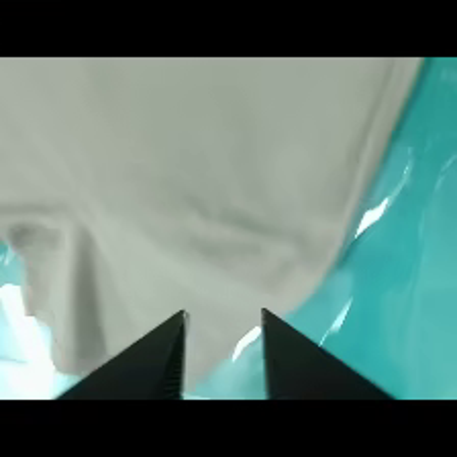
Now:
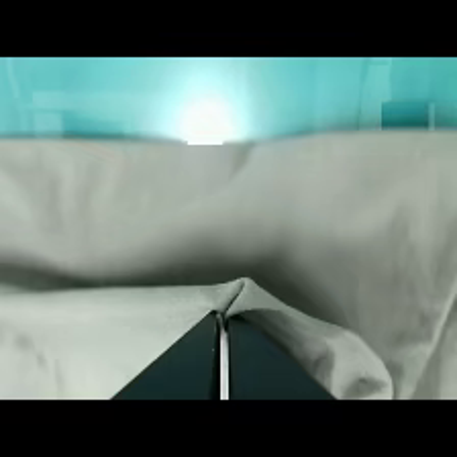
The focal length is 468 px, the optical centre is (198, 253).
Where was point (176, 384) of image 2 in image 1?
on the gripper
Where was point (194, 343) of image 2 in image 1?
on the gripper
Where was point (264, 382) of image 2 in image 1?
on the gripper
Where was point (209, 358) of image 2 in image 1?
on the gripper
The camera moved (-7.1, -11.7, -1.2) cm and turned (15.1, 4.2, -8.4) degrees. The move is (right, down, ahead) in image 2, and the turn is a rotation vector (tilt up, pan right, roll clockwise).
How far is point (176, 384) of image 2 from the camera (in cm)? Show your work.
In image 1: it moves with the camera, so can't triangulate
Depth by eye ≈ 11.0 cm
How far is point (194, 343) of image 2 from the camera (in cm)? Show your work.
In image 1: it moves with the camera, so can't triangulate
Depth by eye ≈ 13.5 cm
